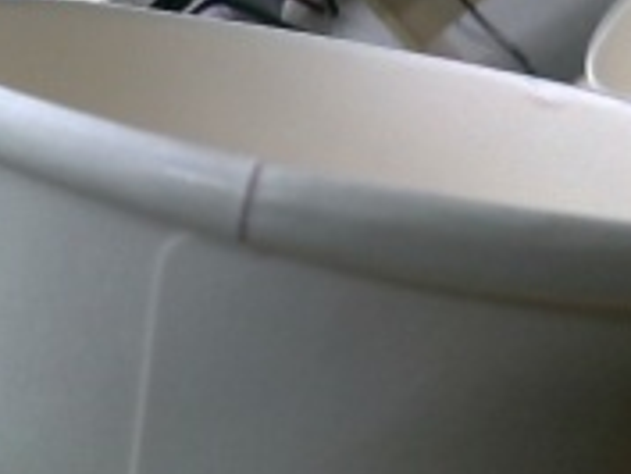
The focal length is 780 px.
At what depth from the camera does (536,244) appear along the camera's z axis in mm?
45

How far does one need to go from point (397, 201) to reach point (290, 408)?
1.5 centimetres

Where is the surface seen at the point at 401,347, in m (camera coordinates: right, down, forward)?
(0.005, 0.007, 0.048)

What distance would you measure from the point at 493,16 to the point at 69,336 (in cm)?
163.4

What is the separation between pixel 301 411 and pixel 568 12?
6.959ft

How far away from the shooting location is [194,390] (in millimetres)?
49

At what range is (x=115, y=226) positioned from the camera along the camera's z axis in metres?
0.045

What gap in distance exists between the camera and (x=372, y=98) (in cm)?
11.4

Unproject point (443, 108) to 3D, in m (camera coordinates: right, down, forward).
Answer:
(0.018, -0.018, 0.114)

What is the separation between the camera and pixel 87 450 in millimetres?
53

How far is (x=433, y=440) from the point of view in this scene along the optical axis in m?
0.051

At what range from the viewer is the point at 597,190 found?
0.104m

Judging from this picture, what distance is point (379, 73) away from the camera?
0.113 m

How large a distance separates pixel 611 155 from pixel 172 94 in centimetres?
5.7

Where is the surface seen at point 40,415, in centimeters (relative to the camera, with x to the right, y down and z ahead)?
(-2.0, 1.3, 5.3)

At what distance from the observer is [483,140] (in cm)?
11.4
